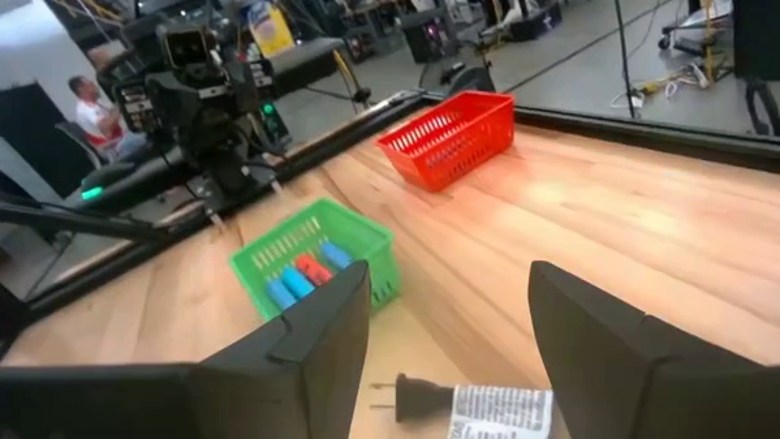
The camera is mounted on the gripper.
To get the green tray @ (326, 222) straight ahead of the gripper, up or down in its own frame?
down

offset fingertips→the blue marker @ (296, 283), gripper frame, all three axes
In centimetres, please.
left: 12.0 cm, down: 15.0 cm, forward: 24.9 cm

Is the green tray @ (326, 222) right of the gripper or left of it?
left

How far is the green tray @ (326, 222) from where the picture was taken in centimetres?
about 44.3 cm

